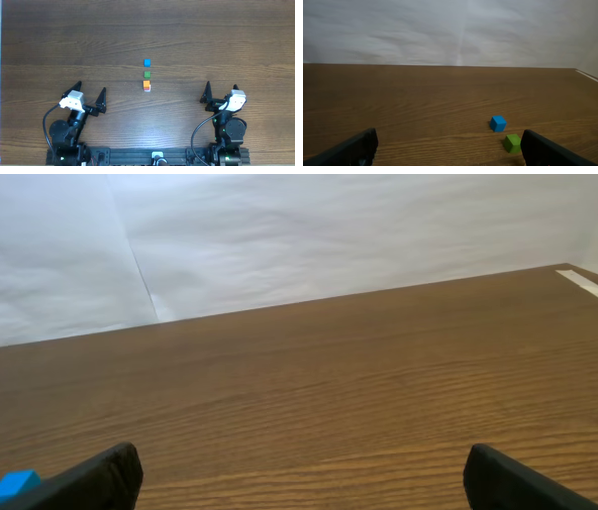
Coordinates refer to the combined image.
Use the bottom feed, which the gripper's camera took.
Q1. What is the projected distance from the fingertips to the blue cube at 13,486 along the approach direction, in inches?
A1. Approximately 5.2 in

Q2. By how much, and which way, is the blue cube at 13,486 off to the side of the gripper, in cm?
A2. Left by 26.3 cm

